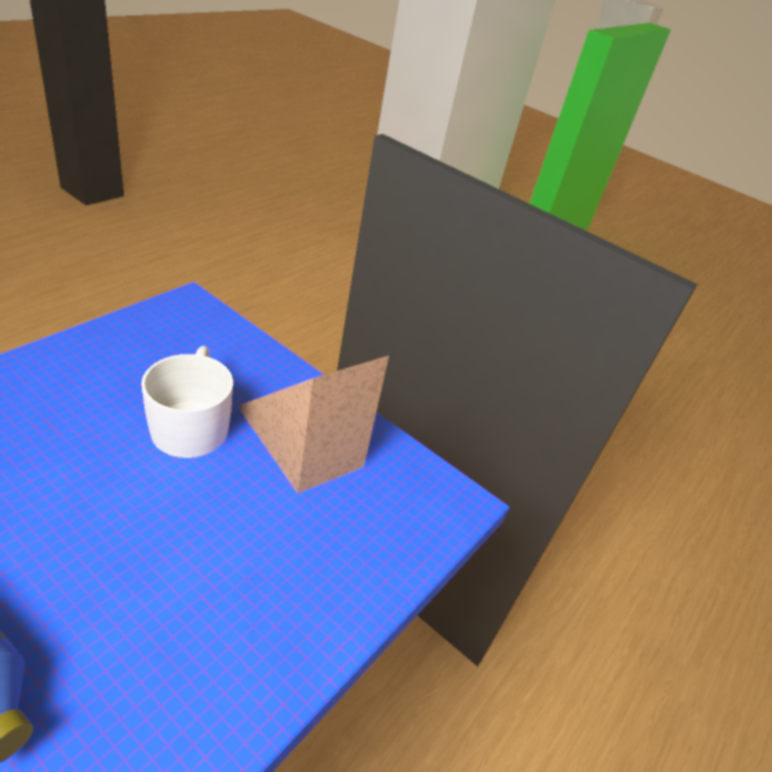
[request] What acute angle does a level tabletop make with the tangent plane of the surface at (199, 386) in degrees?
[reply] 86°
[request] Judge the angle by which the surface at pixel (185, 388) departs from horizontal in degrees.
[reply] 86°
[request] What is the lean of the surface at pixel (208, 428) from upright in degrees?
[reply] 3°
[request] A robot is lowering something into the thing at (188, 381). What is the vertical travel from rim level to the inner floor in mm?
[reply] 60 mm
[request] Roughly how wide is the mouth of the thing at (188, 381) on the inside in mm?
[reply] 78 mm
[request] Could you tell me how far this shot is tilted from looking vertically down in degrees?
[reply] 50°
